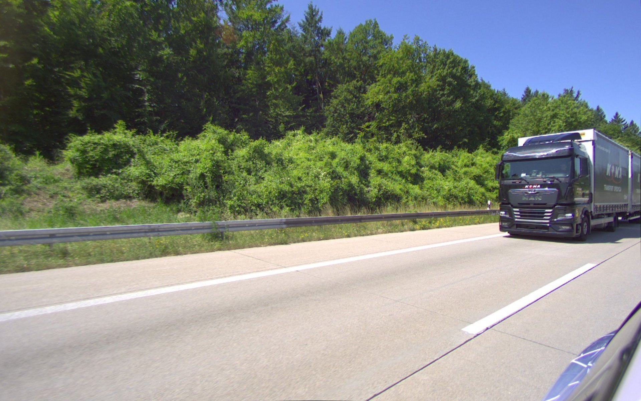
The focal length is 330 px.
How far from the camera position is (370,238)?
1157 centimetres

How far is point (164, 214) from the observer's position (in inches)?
480

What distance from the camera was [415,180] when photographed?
2520 cm

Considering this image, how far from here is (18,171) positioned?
12785 millimetres

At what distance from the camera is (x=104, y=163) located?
14415mm

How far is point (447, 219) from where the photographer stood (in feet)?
57.3

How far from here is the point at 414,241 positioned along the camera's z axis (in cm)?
1087

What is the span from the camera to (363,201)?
61.1ft

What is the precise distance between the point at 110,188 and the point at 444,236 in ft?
44.1

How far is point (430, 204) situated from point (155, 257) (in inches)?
665

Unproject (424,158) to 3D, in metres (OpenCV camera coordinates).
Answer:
(9.53, -3.24, 29.04)

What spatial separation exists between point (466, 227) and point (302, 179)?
8419 mm

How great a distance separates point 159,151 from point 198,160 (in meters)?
3.75

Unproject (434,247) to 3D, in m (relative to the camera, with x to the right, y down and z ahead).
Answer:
(3.46, 1.43, 9.69)

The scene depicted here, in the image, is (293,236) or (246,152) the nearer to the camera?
(293,236)

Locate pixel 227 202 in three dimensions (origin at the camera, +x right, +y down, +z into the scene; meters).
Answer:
(-3.51, 0.23, 13.07)

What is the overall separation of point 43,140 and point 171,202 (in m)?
17.0

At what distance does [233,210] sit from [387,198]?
432 inches

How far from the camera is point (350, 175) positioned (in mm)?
18624

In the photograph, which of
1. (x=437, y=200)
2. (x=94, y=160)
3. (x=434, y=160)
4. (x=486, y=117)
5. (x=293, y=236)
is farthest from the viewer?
(x=486, y=117)

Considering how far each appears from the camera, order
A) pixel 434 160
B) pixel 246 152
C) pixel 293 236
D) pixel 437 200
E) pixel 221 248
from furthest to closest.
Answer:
pixel 434 160, pixel 437 200, pixel 246 152, pixel 293 236, pixel 221 248

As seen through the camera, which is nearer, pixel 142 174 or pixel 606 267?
pixel 606 267
